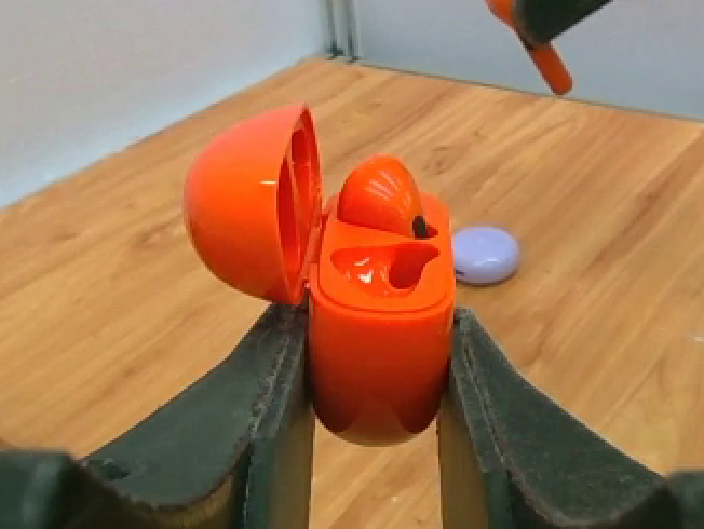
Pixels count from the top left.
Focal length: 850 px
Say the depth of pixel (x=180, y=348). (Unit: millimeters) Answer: 512
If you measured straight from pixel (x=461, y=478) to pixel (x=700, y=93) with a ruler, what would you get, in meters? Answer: 0.784
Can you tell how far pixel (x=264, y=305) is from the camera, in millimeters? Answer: 540
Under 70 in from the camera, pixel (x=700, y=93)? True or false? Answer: true
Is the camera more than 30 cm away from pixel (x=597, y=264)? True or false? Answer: true
